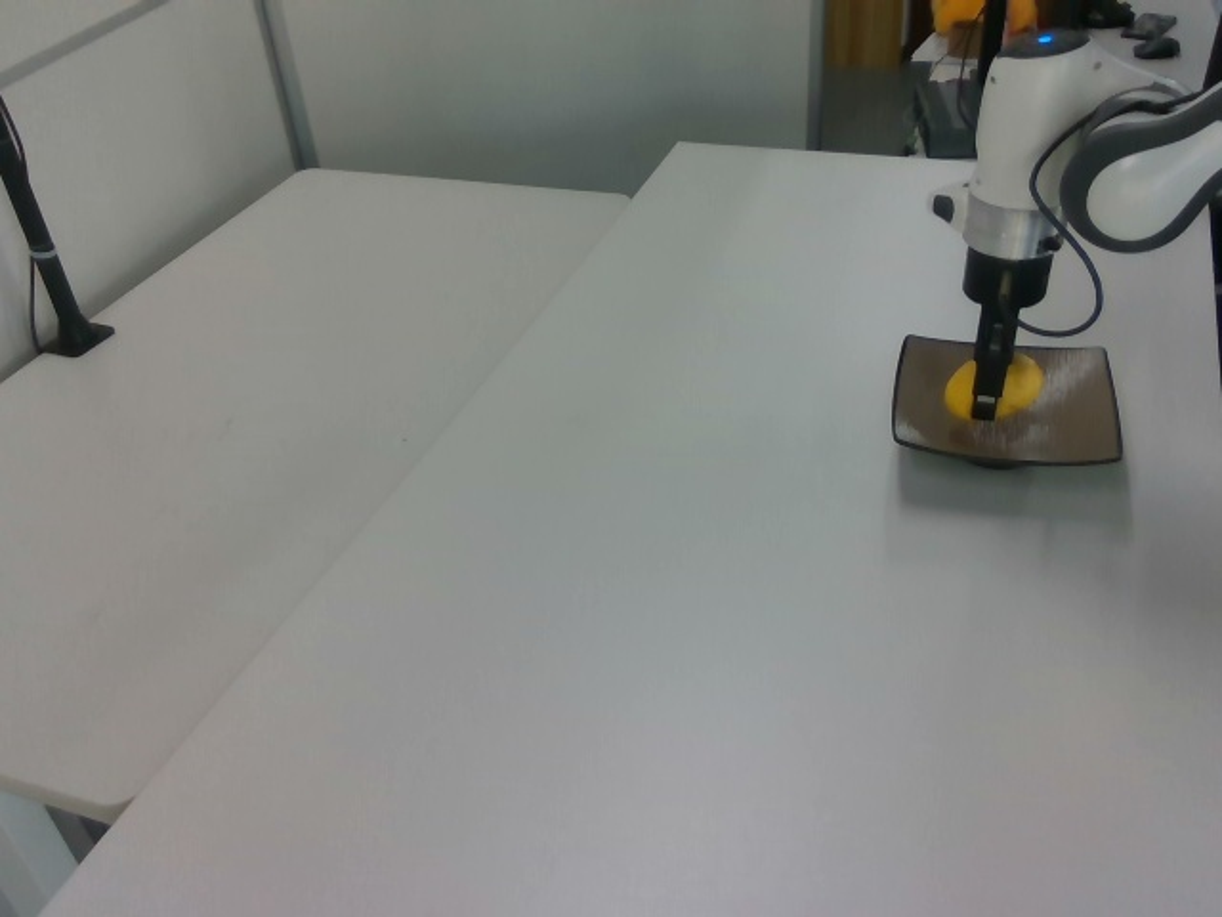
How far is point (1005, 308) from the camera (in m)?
1.061
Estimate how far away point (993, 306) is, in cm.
106.4
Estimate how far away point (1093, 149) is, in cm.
88.1
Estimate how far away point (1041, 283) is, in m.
1.053
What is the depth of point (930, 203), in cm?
109.8
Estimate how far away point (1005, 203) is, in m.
0.998
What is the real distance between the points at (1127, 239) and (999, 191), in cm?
13.6
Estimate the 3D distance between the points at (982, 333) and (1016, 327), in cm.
3.1
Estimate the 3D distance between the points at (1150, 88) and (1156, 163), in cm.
11.2
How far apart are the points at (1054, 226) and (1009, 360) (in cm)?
14.0
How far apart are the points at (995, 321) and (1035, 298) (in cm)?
4.0
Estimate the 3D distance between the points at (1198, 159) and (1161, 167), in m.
0.024
